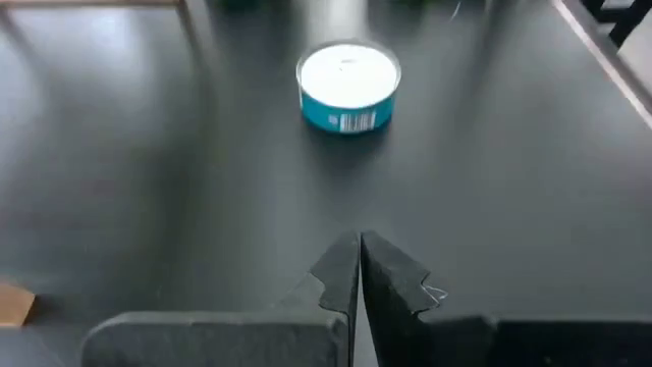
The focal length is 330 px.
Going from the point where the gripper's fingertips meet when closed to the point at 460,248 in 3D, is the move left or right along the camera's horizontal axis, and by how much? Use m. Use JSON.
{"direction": "right", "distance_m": 0.077}

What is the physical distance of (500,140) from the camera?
0.269 metres

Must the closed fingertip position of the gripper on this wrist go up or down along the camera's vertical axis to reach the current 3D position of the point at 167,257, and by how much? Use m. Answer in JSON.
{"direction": "down", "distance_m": 0.028}

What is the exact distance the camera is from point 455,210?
0.765 ft

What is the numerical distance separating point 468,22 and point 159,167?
0.347m

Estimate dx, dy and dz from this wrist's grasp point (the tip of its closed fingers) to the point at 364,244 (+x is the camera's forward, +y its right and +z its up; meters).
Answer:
(-0.017, 0.000, 0.003)

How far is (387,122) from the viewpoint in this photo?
0.922 feet

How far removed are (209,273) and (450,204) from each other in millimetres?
171

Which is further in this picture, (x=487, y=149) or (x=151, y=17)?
(x=151, y=17)

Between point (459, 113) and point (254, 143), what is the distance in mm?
178

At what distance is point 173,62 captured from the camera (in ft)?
1.085

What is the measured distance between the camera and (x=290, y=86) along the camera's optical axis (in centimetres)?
30.8

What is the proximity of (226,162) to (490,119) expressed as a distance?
0.733 feet

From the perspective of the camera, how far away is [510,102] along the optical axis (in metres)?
0.293

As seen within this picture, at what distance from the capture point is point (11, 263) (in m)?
0.217

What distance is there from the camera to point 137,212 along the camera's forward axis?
237 millimetres

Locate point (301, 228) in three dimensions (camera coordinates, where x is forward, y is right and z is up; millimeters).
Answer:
(228, -19, -29)

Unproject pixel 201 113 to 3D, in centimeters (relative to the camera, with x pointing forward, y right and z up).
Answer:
(29.1, -11.3, 6.4)

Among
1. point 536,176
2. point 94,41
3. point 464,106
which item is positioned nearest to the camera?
point 536,176

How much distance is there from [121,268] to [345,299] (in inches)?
8.20

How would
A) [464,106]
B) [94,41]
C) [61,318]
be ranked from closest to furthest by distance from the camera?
[61,318] < [464,106] < [94,41]

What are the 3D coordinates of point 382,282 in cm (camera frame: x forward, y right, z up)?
(7.5, 1.2, -2.2)

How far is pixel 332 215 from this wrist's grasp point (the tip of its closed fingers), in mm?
124

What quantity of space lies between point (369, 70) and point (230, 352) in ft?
0.856

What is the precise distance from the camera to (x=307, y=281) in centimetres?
6.9

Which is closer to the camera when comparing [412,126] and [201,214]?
[201,214]

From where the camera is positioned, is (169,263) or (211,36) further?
(211,36)
